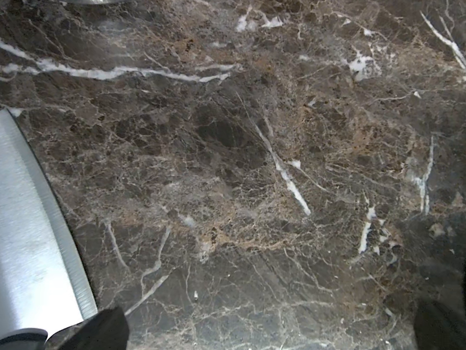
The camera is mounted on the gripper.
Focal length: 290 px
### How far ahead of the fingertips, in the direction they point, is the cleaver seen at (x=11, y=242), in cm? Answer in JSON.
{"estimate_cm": 9.5}

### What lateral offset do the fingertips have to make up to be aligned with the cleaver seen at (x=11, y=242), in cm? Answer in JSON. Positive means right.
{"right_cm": -17.8}

